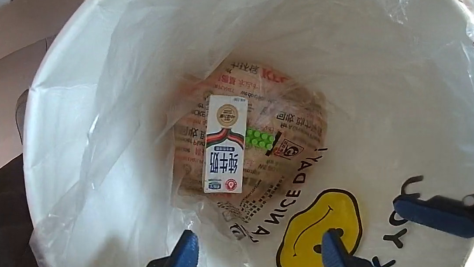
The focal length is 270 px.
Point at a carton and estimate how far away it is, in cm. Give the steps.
Location: (224, 150)
Edges: (221, 194), (228, 95)
Size in pixels = sqrt((228 - 221)^2 + (194 - 95)^2) = 99 px
Real size ≈ 11.9 cm
Distance from the camera = focal length * real size / size in pixels = 270 * 11.9 / 99 = 32.5 cm
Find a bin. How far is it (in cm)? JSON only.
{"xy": [40, 123], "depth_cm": 6.0}
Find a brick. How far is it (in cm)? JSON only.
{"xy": [259, 139], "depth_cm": 35.5}
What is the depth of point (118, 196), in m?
0.132
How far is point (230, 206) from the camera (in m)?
0.317
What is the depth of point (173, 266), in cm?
8.9
